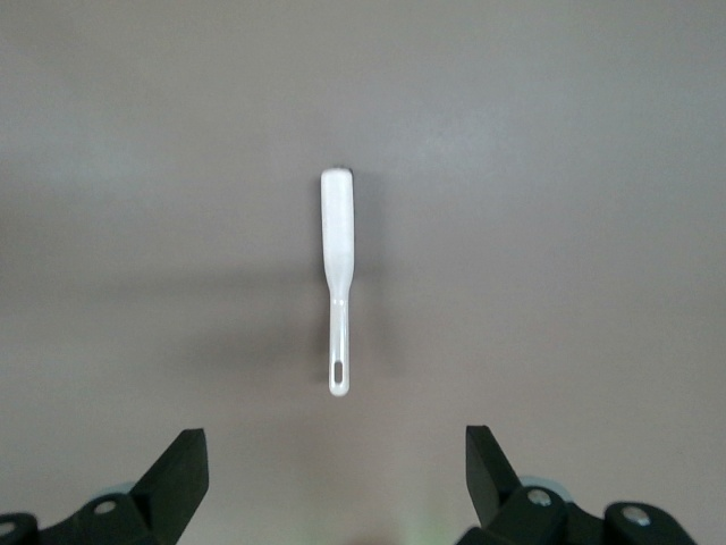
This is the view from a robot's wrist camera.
point (399, 173)/point (354, 504) farther from lens: point (354, 504)
range to point (559, 254): 58.6 cm
point (172, 164) distance to camera: 58.0 cm
range point (559, 254) to point (399, 173): 24.0 cm
